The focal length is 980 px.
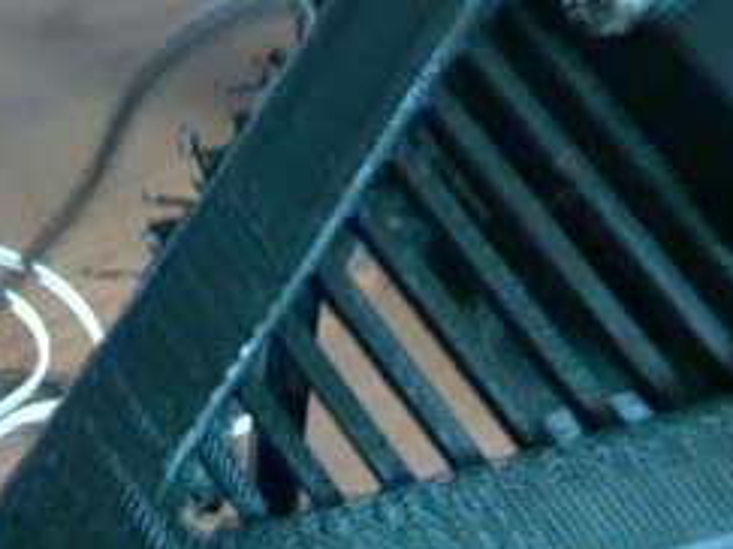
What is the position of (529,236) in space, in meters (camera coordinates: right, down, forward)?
(0.012, -0.003, 0.074)

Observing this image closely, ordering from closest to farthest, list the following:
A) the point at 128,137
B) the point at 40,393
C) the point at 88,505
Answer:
the point at 88,505
the point at 40,393
the point at 128,137

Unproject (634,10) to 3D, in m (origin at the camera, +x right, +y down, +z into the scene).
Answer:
(0.018, -0.018, 0.071)

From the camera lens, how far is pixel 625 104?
7.3cm

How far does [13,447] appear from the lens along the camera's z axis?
461 millimetres

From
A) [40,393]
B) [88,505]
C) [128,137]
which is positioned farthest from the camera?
[128,137]

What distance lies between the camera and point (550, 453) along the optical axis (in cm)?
6.9

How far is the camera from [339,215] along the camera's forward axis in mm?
73

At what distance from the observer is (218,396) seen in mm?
71

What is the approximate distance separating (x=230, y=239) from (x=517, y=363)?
0.076 ft

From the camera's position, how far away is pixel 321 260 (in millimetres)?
73

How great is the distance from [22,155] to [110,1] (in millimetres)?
130

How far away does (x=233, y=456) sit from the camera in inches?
2.88

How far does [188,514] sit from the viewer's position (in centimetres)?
7.0

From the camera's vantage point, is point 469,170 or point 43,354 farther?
point 43,354

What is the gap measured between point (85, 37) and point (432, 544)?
0.573 metres

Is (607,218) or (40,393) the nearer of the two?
(607,218)

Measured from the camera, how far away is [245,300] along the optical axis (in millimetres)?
72

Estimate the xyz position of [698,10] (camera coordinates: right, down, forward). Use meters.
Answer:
(0.023, -0.018, 0.071)

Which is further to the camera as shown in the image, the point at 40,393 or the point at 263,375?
the point at 40,393
